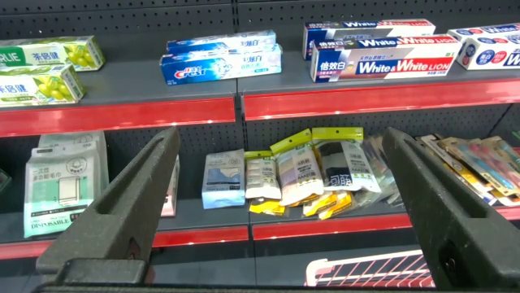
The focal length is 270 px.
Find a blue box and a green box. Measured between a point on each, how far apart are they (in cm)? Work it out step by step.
Blue box: at (197, 66), depth ≈ 43.6 cm
Green box: at (35, 85), depth ≈ 39.3 cm
Difference in the image plane ≈ 23.1 cm
Depth difference = 43.6 - 39.3 = 4.3 cm
Distance = sqrt(difference in the image plane^2 + depth difference^2) = sqrt(23.1^2 + 4.3^2) = 23.5 cm
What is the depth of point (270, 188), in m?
0.76
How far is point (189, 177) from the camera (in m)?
0.85
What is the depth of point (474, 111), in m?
0.89
